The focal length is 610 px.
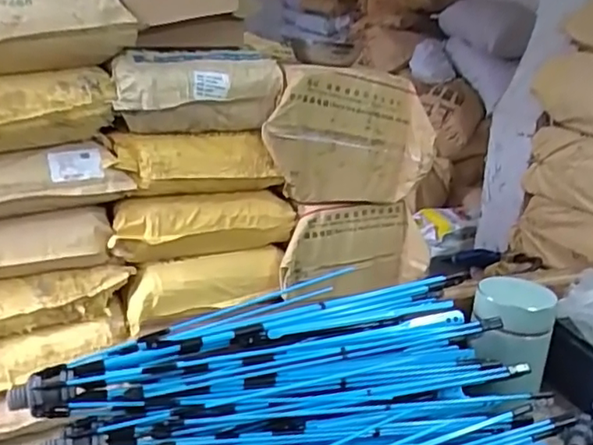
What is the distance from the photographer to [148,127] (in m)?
1.312

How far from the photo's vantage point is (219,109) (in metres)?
1.352

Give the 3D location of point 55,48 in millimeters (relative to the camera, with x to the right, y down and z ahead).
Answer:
(-455, -330, 1164)

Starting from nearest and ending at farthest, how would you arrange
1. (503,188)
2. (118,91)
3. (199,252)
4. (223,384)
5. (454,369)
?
1. (223,384)
2. (454,369)
3. (118,91)
4. (199,252)
5. (503,188)

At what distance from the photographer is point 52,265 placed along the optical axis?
1.295 meters

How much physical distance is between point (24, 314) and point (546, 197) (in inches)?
65.57

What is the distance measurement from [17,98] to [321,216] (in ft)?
2.309

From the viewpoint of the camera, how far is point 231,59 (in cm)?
141.0

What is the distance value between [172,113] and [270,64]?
9.66 inches

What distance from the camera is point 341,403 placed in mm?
402

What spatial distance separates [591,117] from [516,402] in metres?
1.745

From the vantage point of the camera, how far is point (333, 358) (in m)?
0.409

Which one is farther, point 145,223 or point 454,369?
point 145,223

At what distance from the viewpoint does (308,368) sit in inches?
15.97

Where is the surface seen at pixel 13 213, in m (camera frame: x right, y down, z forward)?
(-0.565, -0.018, 1.234)

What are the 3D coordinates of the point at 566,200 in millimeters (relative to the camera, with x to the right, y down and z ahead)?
(915, -75, 2014)

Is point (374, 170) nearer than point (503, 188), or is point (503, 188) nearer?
point (374, 170)

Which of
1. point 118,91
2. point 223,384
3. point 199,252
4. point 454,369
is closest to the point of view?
point 223,384

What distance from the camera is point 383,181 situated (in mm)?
1495

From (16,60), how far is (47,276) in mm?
448

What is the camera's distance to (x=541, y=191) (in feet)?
6.880

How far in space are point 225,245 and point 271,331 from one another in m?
1.043

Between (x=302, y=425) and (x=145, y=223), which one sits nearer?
(x=302, y=425)
